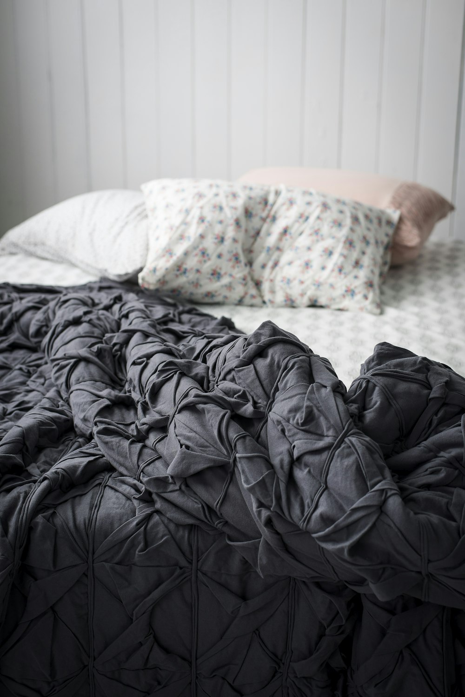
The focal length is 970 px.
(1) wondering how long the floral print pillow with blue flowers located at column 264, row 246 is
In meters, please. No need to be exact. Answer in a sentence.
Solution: Taking its longest dimension, the floral print pillow with blue flowers located at column 264, row 246 measures about 0.6 metres.
